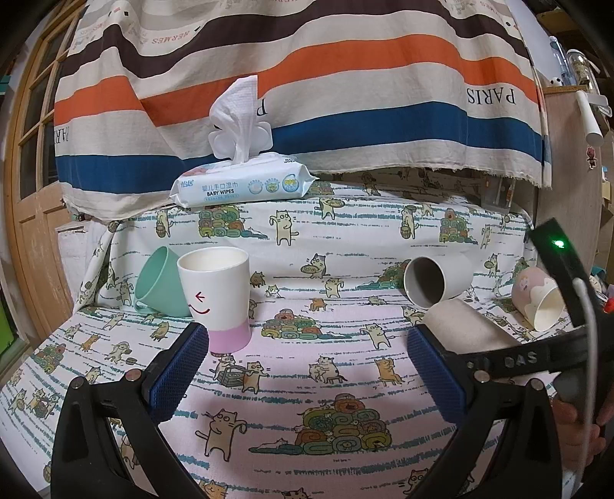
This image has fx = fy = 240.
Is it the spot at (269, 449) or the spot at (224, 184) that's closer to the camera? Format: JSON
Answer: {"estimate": "spot at (269, 449)"}
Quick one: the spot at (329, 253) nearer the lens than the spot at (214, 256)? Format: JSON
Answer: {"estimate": false}
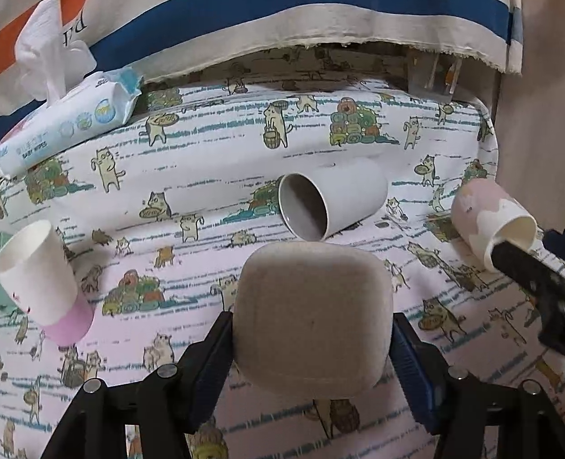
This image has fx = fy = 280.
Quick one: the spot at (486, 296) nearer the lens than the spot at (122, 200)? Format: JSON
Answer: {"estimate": true}
